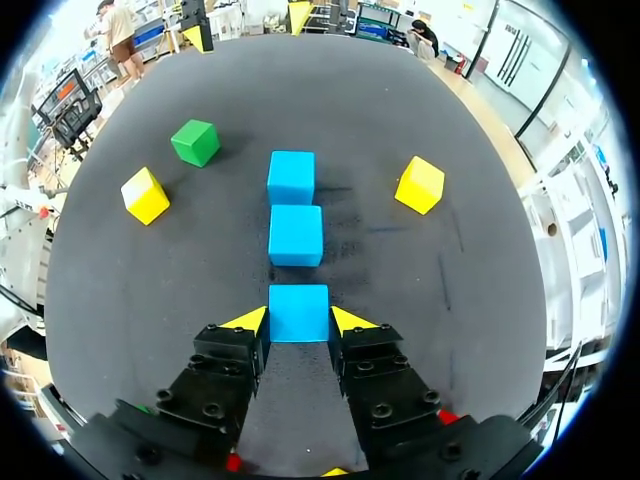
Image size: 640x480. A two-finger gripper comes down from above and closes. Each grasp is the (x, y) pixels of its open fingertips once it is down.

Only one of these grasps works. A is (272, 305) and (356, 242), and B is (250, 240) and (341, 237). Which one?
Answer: B

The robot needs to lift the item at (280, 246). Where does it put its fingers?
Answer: [[257, 241], [335, 243]]

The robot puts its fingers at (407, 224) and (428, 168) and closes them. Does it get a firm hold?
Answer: Yes

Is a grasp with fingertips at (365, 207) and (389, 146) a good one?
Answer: No

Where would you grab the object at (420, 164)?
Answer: [[389, 174], [440, 205]]

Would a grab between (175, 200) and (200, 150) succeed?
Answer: No

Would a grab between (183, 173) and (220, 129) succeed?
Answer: Yes

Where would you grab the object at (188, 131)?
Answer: [[174, 173], [220, 127]]

